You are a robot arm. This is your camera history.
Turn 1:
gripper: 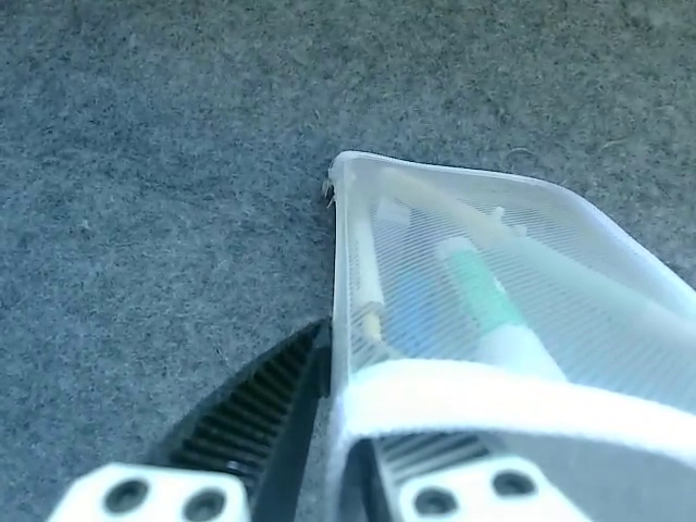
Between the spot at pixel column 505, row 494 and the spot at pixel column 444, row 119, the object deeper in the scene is the spot at pixel column 444, row 119.
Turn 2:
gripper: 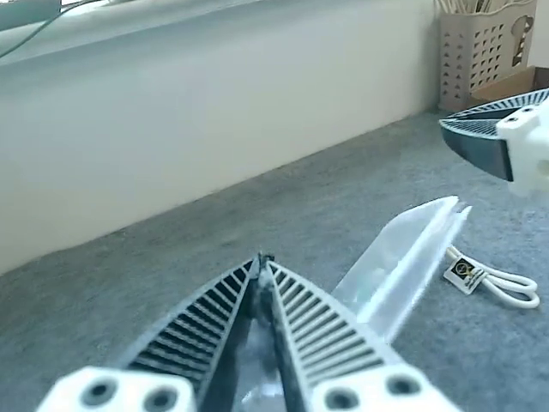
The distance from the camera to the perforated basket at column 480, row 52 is 0.64 m.
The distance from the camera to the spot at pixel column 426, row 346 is 0.32 m.
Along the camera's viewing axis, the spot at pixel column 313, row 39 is 0.57 m out.
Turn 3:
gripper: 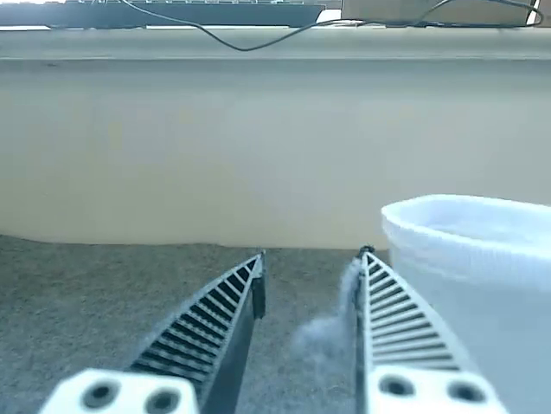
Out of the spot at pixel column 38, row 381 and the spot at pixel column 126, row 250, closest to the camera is the spot at pixel column 38, row 381.
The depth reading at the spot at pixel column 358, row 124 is 0.47 m.
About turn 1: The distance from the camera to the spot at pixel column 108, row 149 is 0.27 m.
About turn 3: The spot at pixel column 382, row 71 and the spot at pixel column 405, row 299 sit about 0.40 m from each other.
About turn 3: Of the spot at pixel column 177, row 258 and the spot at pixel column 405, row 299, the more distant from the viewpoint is the spot at pixel column 177, row 258.
